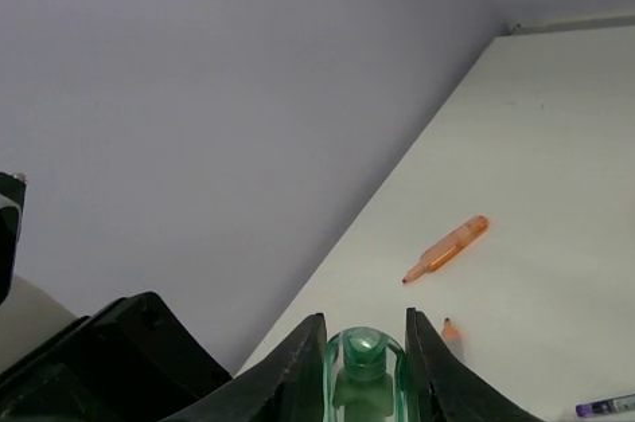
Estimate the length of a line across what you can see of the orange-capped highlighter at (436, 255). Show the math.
Actual span ~ 11.5 cm
Endpoints: (403, 281), (486, 219)
Apparent span = sqrt((486 - 403)**2 + (281 - 219)**2) = 104 px
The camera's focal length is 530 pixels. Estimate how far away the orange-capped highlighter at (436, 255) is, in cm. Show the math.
Depth = focal length * actual span / apparent span = 530 * 11.5 / 104 = 58.6 cm
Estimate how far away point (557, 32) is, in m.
0.72
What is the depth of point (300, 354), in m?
0.11
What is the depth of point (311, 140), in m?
0.71
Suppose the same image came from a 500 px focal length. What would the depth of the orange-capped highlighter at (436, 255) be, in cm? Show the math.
Depth = focal length * actual span / apparent span = 500 * 11.5 / 104 = 55.3 cm
